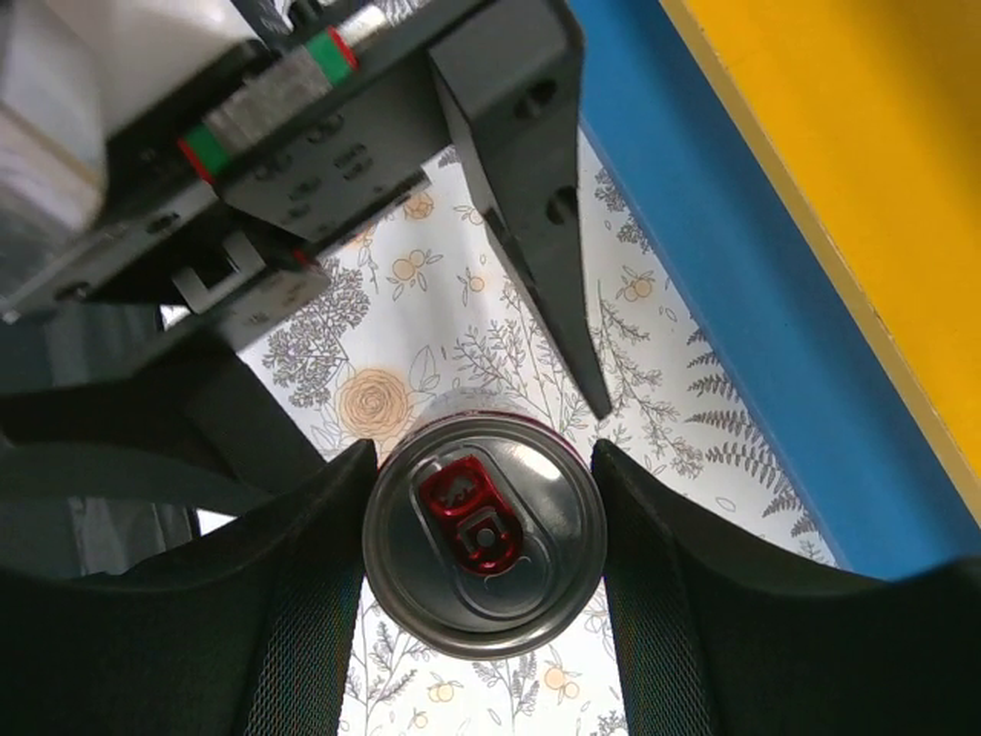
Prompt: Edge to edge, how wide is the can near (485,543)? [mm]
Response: 51

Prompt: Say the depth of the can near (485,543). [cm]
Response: 12

